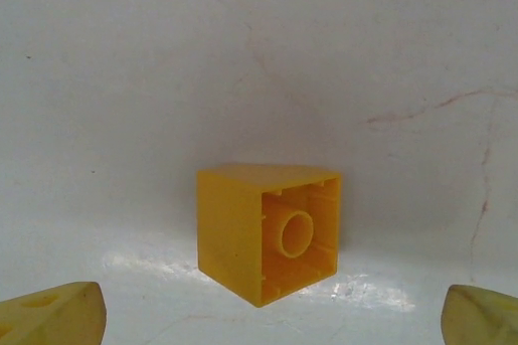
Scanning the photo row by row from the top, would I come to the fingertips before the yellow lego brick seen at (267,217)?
No.
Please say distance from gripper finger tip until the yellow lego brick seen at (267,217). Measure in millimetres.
The yellow lego brick seen at (267,217) is 22 millimetres away.
